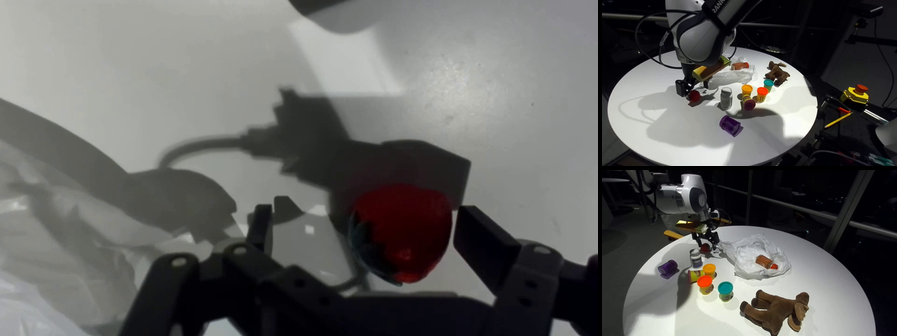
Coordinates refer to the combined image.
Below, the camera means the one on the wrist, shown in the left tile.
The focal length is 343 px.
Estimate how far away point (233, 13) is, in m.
0.149
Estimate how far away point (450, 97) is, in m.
0.158
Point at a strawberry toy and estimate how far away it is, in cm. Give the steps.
Location: (410, 224)
Endpoints: (349, 222), (448, 245)
Size in pixels = sqrt((448 - 349)^2 + (245 - 222)^2) = 102 px
True size ≈ 4.3 cm
Depth = focal length * true size / size in pixels = 343 * 4.3 / 102 = 14.5 cm
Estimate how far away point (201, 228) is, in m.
0.193
